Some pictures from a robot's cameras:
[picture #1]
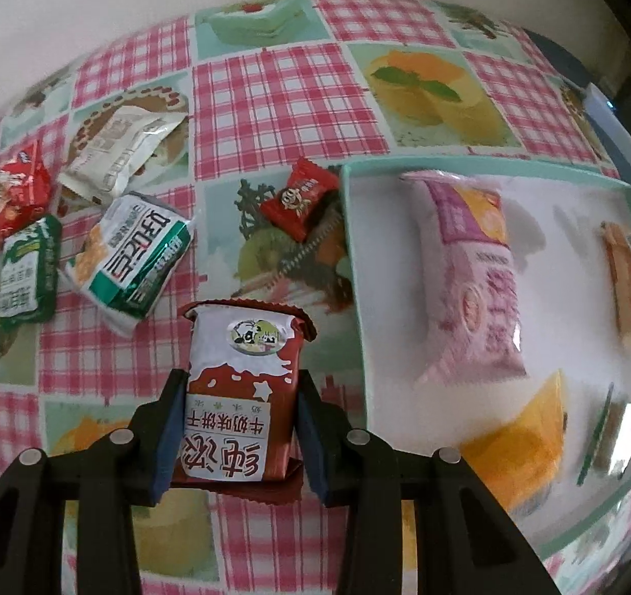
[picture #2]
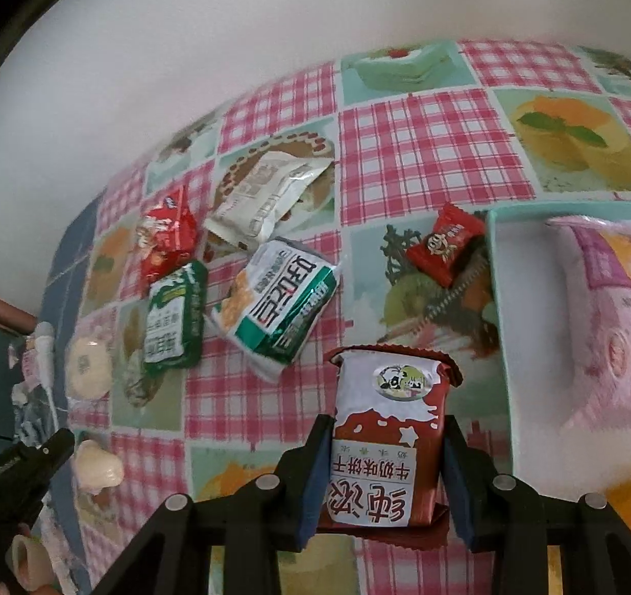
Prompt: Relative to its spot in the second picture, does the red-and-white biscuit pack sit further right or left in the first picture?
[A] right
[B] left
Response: [B]

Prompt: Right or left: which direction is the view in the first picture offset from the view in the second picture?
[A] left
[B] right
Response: [B]

